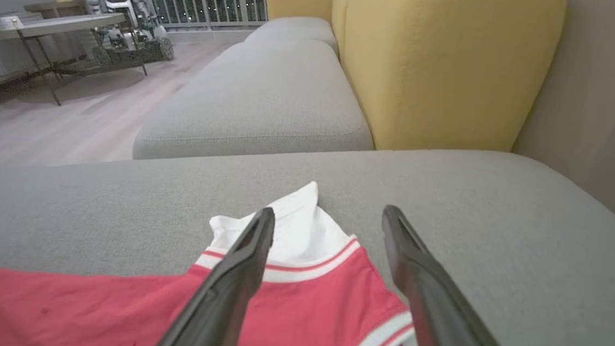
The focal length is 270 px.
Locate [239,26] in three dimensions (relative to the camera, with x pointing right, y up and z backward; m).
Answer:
(-0.902, 1.950, -3.765)

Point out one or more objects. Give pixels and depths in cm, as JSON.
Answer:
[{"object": "white sleeve", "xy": [306, 229], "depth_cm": 27.7}]

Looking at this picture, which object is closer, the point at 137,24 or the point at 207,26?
the point at 137,24

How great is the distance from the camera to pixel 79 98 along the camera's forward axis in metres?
1.984

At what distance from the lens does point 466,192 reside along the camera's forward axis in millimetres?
353

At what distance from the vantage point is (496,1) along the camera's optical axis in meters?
0.440

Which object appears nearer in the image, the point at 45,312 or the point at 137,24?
the point at 45,312

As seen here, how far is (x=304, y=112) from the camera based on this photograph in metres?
0.661

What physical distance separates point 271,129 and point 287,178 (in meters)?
0.262

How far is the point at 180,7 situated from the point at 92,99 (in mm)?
2359

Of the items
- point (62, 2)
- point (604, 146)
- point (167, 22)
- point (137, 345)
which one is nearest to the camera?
point (137, 345)

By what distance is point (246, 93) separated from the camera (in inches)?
29.13

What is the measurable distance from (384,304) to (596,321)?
0.196 meters

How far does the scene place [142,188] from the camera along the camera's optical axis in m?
0.380

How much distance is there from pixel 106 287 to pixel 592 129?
723 millimetres

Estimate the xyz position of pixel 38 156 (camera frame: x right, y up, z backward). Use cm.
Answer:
(-126.4, 7.5, -129.5)

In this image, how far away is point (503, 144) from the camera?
588 mm

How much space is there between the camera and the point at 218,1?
3.619 m
